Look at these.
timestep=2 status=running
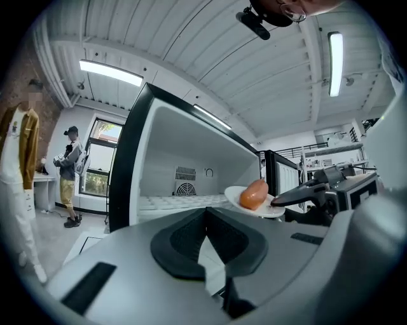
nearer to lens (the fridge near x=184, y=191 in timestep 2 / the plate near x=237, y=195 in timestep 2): plate
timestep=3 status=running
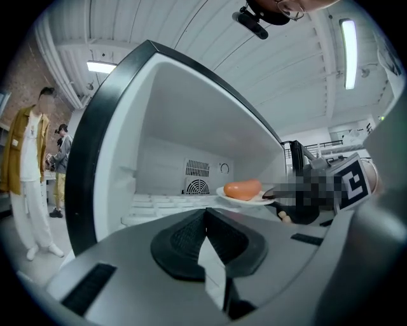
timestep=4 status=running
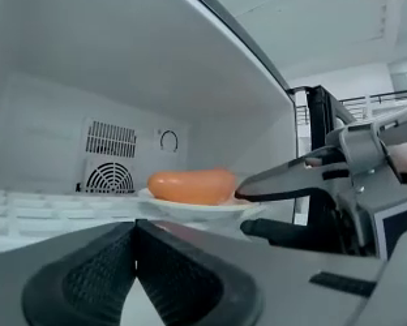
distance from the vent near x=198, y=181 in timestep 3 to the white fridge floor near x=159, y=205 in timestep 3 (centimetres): 17.4
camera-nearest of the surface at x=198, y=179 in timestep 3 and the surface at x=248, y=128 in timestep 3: surface at x=248, y=128 in timestep 3
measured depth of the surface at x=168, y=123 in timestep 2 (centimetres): 15.4
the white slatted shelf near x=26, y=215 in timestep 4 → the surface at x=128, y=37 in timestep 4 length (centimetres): 15.4
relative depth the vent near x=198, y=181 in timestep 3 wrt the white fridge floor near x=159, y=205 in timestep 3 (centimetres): 16.7
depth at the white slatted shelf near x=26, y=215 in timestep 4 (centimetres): 9.5
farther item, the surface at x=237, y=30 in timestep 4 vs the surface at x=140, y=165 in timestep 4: surface at x=140, y=165 in timestep 4
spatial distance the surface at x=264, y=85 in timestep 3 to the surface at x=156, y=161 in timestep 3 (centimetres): 223.9
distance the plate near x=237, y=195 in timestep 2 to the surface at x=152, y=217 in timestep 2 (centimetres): 17.7
